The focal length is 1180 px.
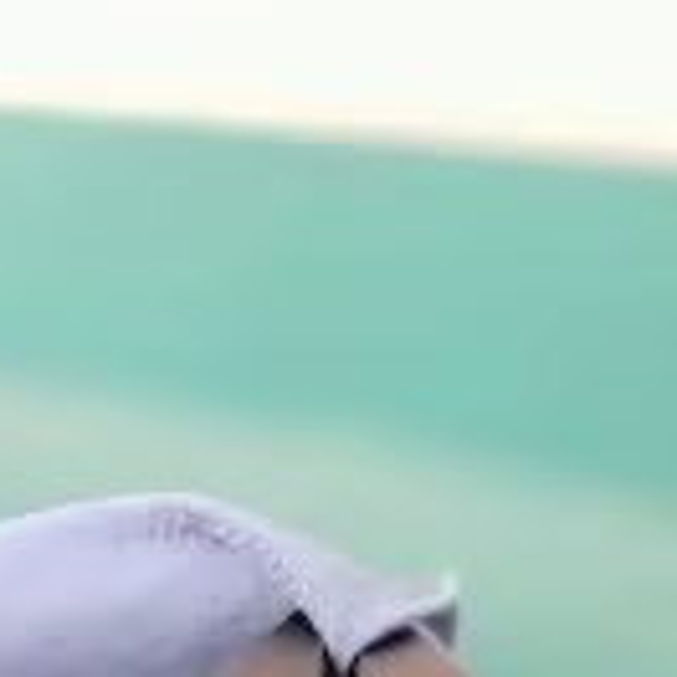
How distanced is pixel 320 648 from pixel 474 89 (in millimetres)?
614

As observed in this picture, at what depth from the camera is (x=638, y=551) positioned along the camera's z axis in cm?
52.9

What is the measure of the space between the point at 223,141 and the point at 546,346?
26.3 cm

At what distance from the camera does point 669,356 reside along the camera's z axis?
609mm

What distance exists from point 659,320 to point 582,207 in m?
0.092

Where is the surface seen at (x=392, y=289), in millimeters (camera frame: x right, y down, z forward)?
(29, -26, 655)

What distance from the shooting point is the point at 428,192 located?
703mm

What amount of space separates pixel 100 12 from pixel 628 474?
43.2 centimetres

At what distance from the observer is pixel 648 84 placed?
27.49 inches

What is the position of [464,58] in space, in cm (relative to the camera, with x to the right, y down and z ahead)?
(7.3, -16.2, 71.3)

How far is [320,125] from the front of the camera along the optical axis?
2.469ft

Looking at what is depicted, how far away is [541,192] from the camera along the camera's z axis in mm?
695

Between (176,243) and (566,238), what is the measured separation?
0.732 ft

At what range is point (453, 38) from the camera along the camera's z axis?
70.7 centimetres

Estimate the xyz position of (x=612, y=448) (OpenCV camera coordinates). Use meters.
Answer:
(0.132, 0.054, 0.573)

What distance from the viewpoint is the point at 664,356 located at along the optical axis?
0.609 m

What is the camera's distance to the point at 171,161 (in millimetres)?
751

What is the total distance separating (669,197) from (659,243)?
0.121 feet
